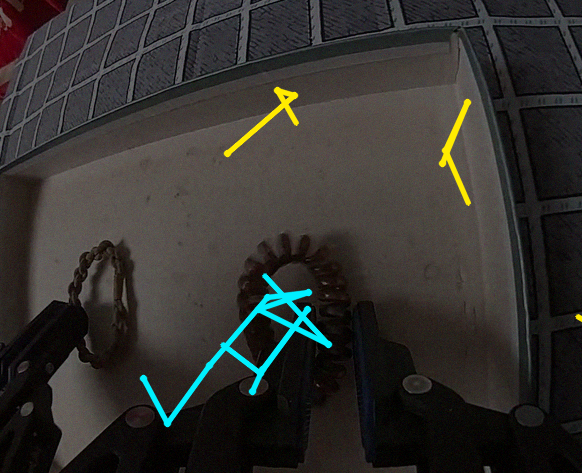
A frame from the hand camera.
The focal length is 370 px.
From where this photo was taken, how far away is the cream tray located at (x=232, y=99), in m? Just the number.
0.146
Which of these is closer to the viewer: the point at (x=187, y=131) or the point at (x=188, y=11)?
point at (x=187, y=131)
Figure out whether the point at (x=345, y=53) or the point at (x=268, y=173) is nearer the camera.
point at (x=345, y=53)
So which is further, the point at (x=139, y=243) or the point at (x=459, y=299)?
point at (x=139, y=243)
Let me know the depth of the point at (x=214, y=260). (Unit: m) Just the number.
0.156
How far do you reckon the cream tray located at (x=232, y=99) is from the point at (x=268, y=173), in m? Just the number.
0.035
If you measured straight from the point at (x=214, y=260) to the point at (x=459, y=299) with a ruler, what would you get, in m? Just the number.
0.099
